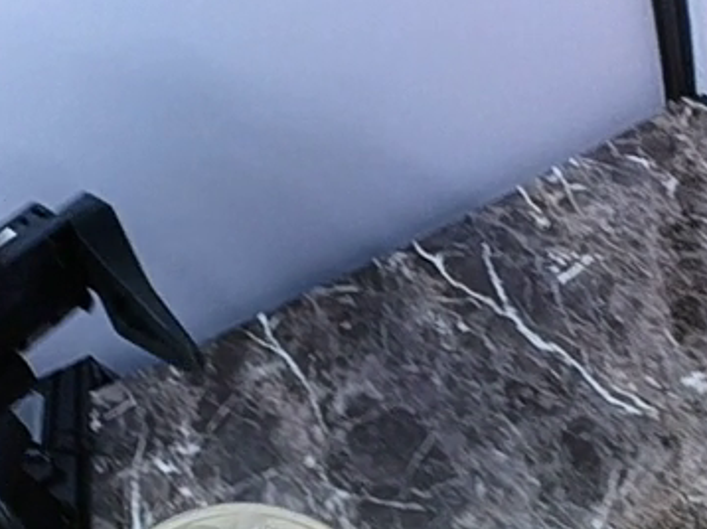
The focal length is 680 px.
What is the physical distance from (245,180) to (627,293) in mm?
346

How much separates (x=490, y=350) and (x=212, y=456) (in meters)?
0.237

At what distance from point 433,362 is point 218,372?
198 millimetres

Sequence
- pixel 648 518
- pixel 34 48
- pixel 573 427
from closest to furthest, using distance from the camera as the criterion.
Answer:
pixel 648 518 < pixel 573 427 < pixel 34 48

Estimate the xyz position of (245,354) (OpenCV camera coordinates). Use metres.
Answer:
(-0.097, 0.082, 0.605)

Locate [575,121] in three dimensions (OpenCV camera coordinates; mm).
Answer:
(242, -150, 694)

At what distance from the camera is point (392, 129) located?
62.9 centimetres

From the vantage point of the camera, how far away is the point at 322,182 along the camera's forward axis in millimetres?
635

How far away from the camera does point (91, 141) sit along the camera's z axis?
0.541 m

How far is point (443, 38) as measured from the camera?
23.45 inches

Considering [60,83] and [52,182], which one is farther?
[52,182]

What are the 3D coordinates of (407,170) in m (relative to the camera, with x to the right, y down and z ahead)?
(0.054, -0.091, 0.659)

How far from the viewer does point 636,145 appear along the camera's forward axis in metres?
0.638

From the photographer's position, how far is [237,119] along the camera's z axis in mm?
575

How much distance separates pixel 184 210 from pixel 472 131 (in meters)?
0.292

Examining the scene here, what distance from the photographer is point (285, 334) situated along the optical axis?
1.994 feet

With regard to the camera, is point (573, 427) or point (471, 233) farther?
point (471, 233)

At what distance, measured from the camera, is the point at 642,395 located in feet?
1.447

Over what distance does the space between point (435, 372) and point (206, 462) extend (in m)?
0.196

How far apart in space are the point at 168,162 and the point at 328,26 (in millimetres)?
185

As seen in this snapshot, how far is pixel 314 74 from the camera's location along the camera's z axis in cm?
57.6

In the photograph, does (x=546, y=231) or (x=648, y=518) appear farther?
(x=546, y=231)

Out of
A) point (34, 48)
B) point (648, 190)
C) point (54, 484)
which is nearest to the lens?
point (34, 48)
